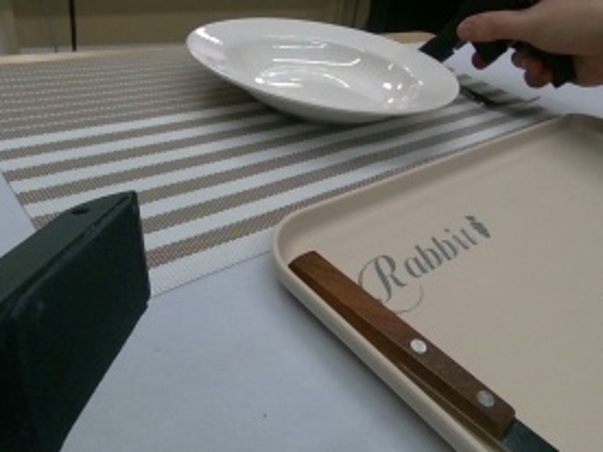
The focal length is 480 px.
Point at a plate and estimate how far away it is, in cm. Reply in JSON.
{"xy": [322, 64], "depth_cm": 43.8}
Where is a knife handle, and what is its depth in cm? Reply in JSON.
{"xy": [403, 341], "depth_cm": 17.0}
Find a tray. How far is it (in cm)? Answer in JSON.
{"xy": [566, 223], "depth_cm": 28.4}
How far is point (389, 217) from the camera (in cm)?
25.6
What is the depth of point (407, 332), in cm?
17.3
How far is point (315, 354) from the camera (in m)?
0.17
